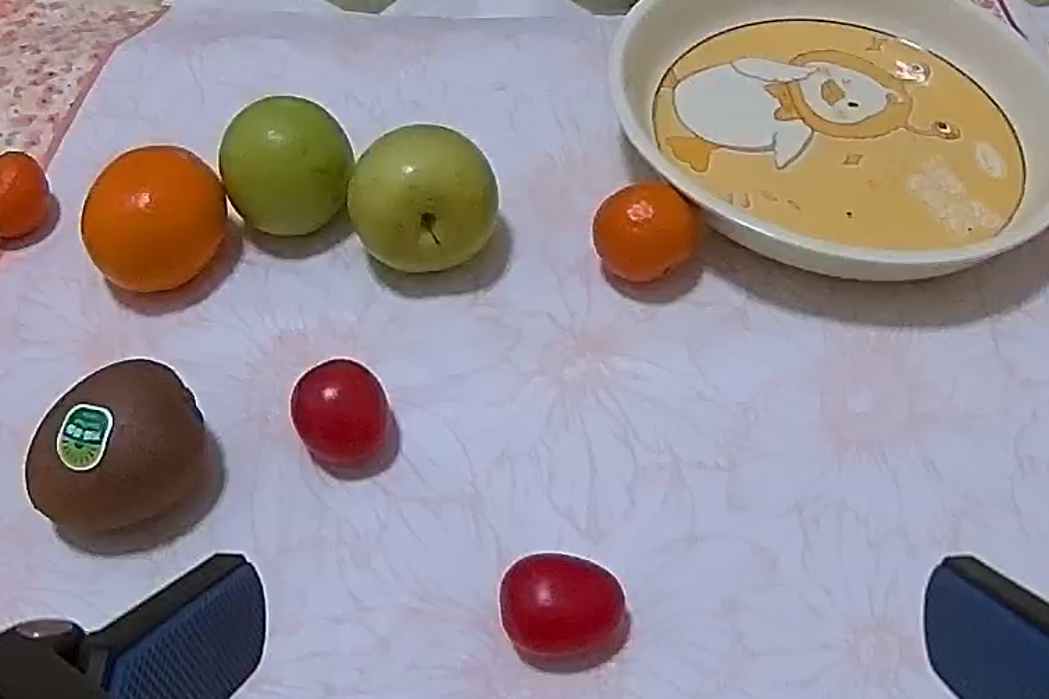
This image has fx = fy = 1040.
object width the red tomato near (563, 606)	3.5 centimeters
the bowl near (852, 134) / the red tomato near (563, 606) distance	25.0 centimeters
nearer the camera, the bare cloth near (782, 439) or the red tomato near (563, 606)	the red tomato
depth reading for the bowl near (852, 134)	43.1 centimeters
